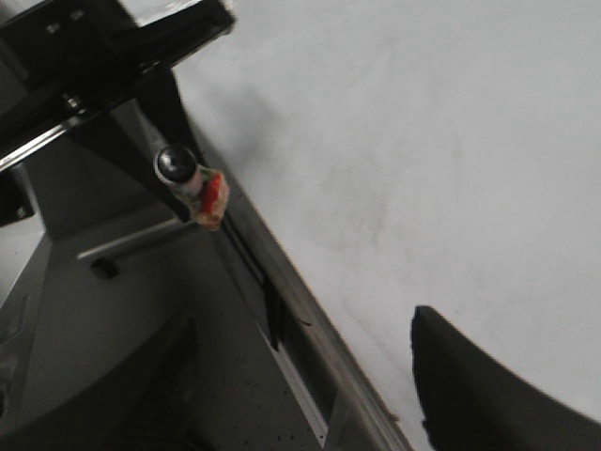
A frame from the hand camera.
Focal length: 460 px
From the spot at pixel [285, 219] to the rail near [310, 320] it is 0.074 m.
From the spot at pixel [398, 155] to the spot at pixel [529, 39] it is 0.116 m.
From the spot at pixel [529, 313] to the spot at pixel [348, 281] it is 0.102 m.
